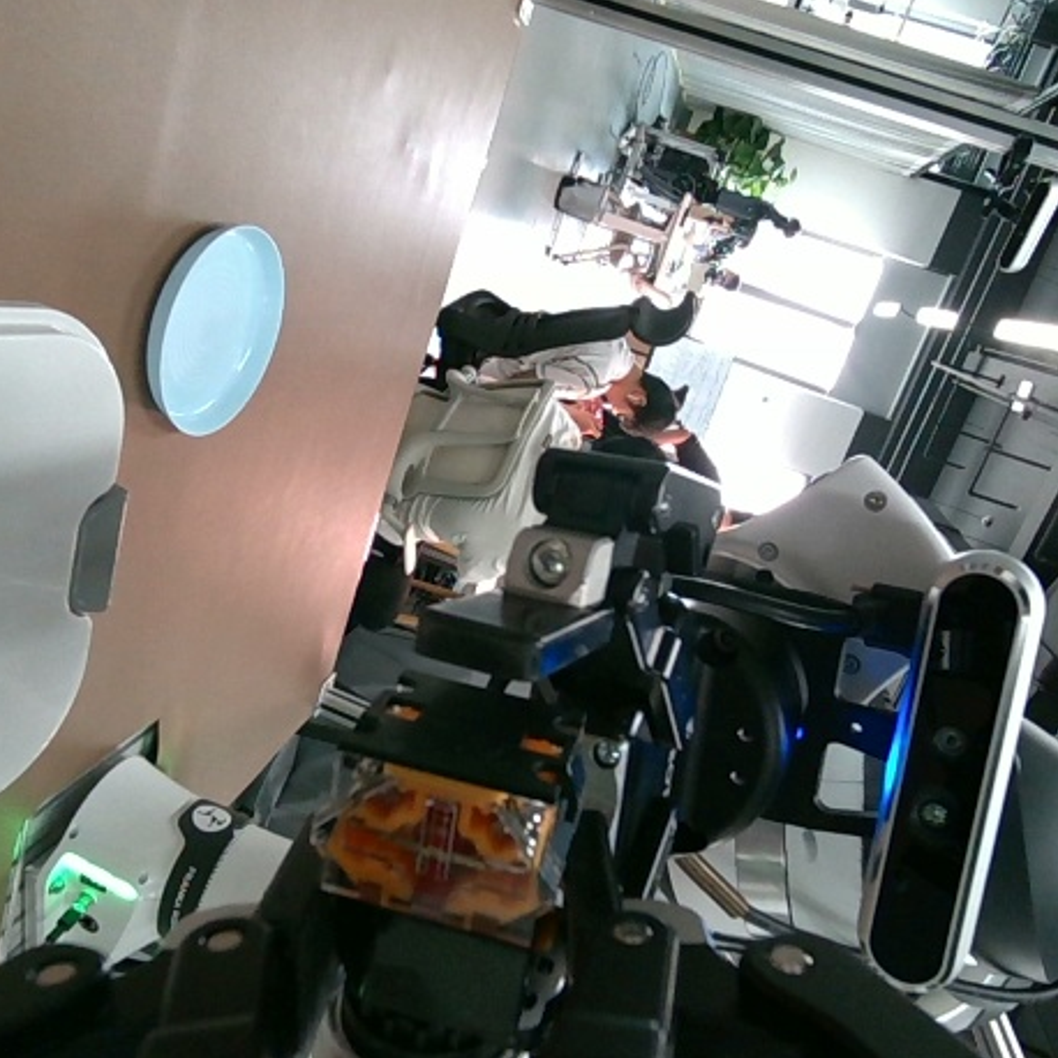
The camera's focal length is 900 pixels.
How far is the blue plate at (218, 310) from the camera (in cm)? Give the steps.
Real size ≈ 18.1 cm
Opposite edges: (194, 435), (235, 226)
Size in the image = √((235 − 194)² + (435 − 226)²) = 213 px
Depth = focal length × real size ÷ size in the image = 900 × 18.1 ÷ 213 = 76.5 cm
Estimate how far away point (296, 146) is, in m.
0.80
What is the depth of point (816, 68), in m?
1.15
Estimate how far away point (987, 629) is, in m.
0.21
